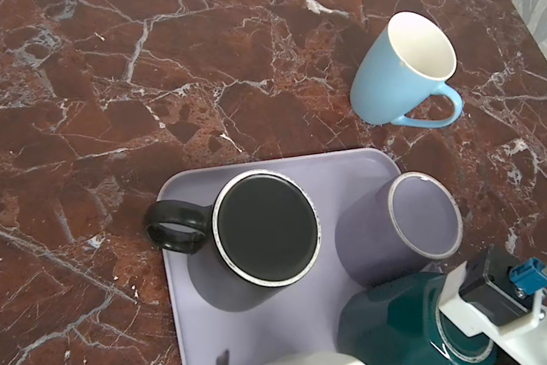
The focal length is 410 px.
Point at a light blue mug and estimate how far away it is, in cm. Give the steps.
Position in the image: (387, 69)
Edges: (359, 66), (454, 72)
Size in pixels = √((454 − 359)² + (72 − 66)²) = 95 px
True size ≈ 9.7 cm
Depth = focal length × true size ÷ size in pixels = 410 × 9.7 ÷ 95 = 41.9 cm
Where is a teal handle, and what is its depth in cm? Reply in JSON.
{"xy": [444, 90], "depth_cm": 42.1}
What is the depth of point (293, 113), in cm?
46.2
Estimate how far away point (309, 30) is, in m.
0.530
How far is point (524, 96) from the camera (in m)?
0.634
